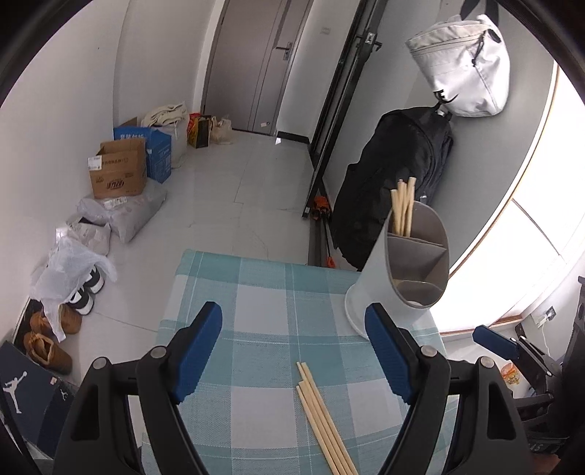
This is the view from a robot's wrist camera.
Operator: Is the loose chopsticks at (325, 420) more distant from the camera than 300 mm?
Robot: No.
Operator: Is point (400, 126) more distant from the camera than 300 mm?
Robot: Yes.
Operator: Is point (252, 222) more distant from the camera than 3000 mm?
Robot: No.
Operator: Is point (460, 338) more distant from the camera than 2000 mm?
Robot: No.
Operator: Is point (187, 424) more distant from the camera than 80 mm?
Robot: Yes.
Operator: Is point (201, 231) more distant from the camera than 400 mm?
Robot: Yes.
